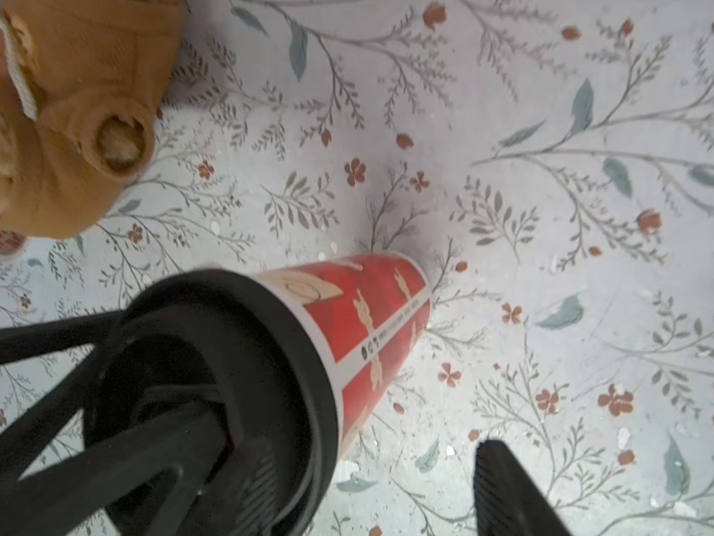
- In this wrist-cam shot, is the black round lid at (280, 344) right of the fingers? True or false?
- false
- Is the gripper more to the left than the brown plush at (74, 85) is? True or false?
- false
- How far is the brown plush at (74, 85) beyond where the jaws currently end, along the gripper axis?
- Still 0.242 m.
